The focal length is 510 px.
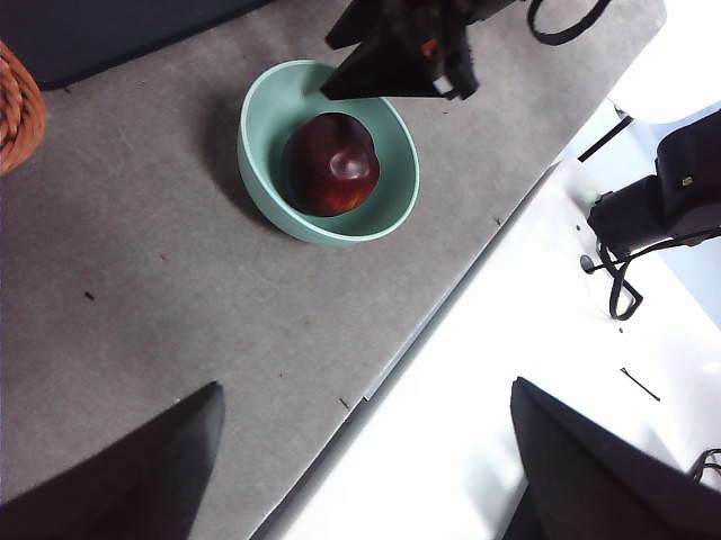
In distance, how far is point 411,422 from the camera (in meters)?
0.347

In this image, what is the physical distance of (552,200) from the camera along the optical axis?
49.9cm

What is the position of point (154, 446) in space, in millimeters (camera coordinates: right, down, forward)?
(-38, 31, 91)

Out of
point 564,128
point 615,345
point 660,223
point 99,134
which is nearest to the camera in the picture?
point 99,134

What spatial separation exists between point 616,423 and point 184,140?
418mm

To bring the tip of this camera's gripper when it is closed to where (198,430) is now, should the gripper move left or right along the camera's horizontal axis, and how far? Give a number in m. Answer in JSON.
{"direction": "left", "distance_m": 0.036}

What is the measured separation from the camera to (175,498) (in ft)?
0.321

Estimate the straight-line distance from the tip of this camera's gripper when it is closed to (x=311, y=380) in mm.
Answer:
204

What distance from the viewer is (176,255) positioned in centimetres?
30.0

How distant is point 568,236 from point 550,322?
0.323 feet

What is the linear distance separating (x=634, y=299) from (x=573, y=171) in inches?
5.68

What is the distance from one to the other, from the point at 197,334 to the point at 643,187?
40.1cm

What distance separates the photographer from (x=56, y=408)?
249 mm

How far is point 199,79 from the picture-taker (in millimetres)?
341

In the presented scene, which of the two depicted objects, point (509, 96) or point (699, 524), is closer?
point (699, 524)

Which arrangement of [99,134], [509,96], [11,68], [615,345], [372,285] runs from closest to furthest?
[11,68]
[99,134]
[372,285]
[615,345]
[509,96]

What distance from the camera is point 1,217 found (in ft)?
0.853

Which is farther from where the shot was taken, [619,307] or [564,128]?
[564,128]

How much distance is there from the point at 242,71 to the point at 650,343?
45.2cm

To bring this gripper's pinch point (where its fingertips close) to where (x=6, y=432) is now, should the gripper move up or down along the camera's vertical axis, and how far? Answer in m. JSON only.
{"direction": "down", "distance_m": 0.045}

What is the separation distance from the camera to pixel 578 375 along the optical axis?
1.456 ft

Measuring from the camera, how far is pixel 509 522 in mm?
364

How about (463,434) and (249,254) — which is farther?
(463,434)

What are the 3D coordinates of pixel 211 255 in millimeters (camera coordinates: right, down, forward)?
(-96, -9, 310)

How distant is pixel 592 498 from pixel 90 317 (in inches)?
10.15

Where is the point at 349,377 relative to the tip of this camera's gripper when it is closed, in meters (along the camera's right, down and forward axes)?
(-0.014, 0.040, 0.210)

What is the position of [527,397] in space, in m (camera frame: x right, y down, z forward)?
(0.034, 0.027, 0.109)
